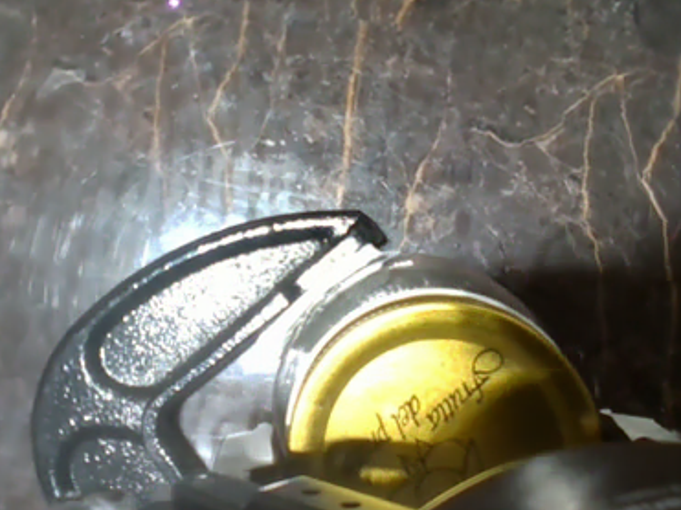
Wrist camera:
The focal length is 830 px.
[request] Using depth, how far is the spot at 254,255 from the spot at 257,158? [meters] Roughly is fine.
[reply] Best guess: 0.04 meters.
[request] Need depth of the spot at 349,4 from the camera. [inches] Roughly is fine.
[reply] Somewhere near 11 inches.
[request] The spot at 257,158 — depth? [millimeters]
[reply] I'd estimate 286 millimeters.
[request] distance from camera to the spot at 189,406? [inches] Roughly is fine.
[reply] Depth: 11 inches.
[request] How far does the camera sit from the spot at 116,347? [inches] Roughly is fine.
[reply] About 11 inches.
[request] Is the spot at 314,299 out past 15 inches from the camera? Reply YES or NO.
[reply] NO
